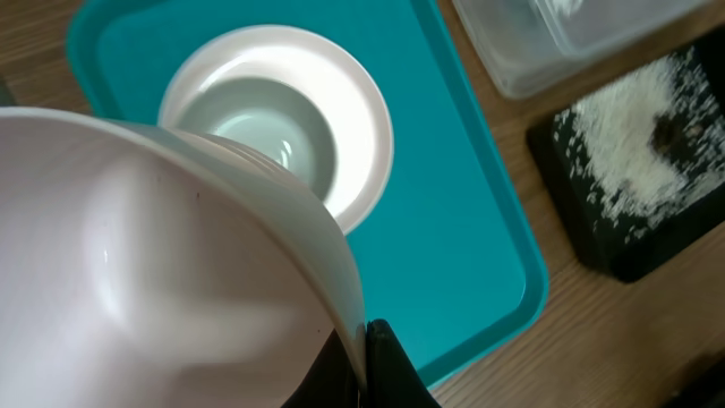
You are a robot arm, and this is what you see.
Input: Give the depth of the point at (580,118) relative to the camera. Use metres. A rough figure will do. Format: JSON
Output: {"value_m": 0.39}
Input: Determine whether the point at (492,248) is positioned at a distance of less than 0.9 metres from the camera. Format: JSON
Output: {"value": true}
Input: How far does the point at (27,323) sit from the point at (580,118)? Use metres. A rough figure will do. Format: JSON
Output: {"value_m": 0.45}
